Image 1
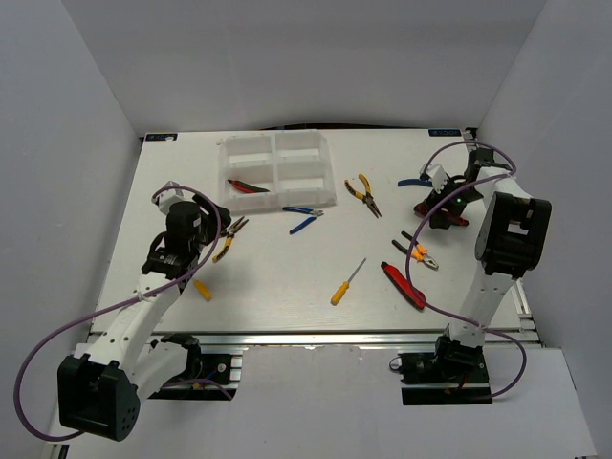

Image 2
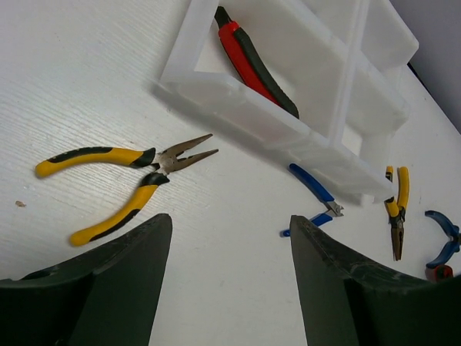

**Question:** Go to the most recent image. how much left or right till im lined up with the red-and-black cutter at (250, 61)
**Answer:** 1.4 cm to the right

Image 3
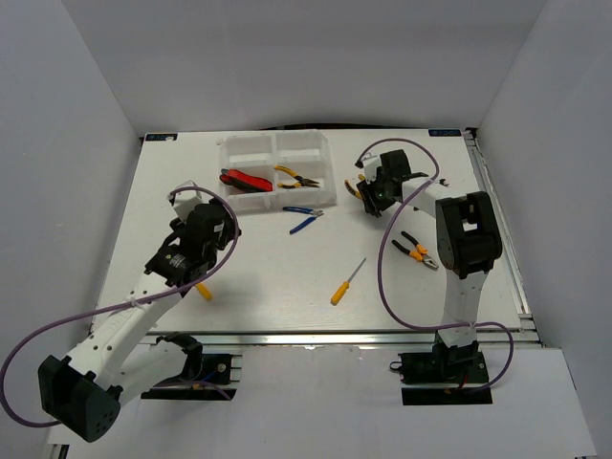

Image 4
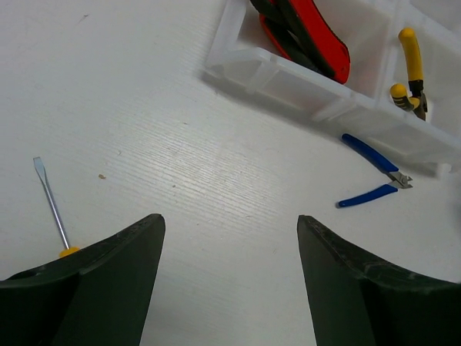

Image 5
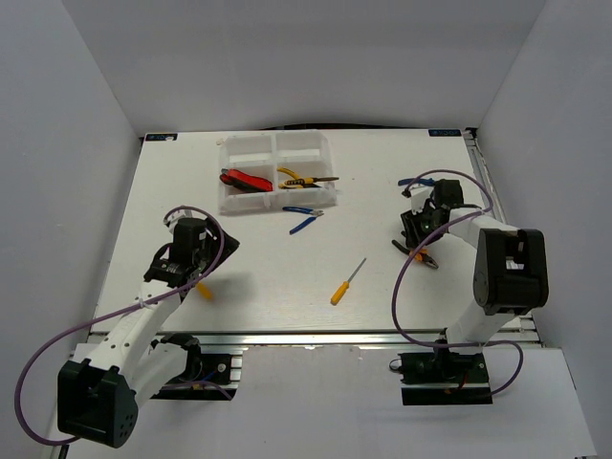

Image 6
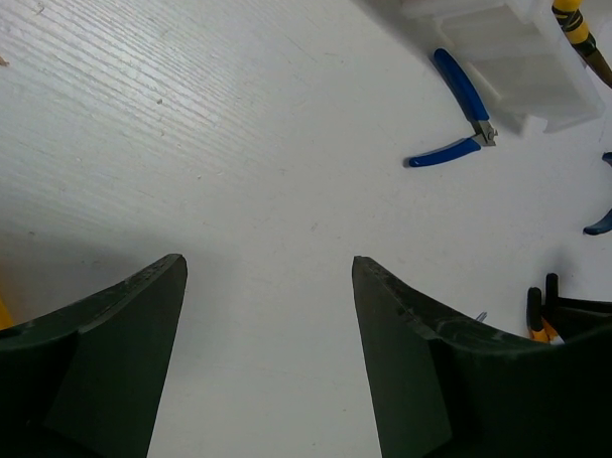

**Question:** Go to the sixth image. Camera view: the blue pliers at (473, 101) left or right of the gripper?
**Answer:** right

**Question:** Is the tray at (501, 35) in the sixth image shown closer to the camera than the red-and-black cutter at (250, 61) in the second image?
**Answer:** yep

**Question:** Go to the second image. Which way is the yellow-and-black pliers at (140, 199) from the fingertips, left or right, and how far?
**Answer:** 8.6 cm to the left

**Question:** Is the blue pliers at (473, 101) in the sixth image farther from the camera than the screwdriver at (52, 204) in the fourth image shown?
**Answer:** yep

